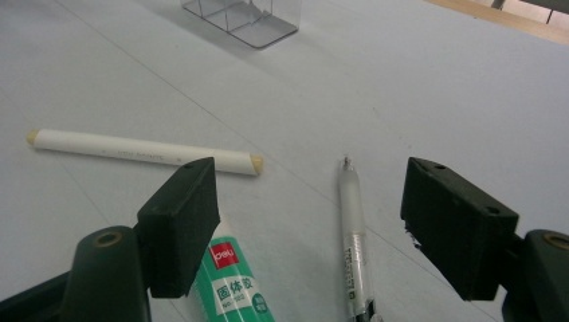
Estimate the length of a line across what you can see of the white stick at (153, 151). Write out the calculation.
Real span: about 14.8 cm
Edge pixels: (27, 136), (263, 165)
Apparent span = sqrt((263 - 27)^2 + (165 - 136)^2) = 238 px
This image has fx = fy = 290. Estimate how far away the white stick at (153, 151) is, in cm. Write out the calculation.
Distance from the camera = focal length * real span / apparent span = 290 * 14.8 / 238 = 18.0 cm
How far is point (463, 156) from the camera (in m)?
0.193
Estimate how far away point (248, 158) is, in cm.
17.0
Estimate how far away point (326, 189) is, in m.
0.172
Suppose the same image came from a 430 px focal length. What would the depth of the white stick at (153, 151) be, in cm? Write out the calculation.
Distance from the camera = focal length * real span / apparent span = 430 * 14.8 / 238 = 26.7 cm
